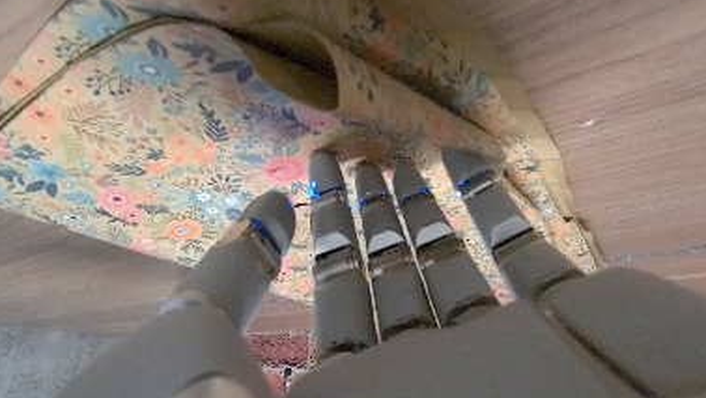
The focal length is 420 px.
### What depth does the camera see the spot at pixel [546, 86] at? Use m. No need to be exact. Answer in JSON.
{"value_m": 0.13}

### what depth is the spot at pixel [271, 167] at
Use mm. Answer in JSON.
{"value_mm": 148}

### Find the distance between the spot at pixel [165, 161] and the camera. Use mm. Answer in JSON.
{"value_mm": 146}

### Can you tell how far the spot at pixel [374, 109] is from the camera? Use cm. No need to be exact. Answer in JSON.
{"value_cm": 10}

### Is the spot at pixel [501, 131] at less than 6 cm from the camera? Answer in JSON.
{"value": false}

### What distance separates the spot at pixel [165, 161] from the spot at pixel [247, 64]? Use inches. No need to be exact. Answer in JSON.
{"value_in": 2}

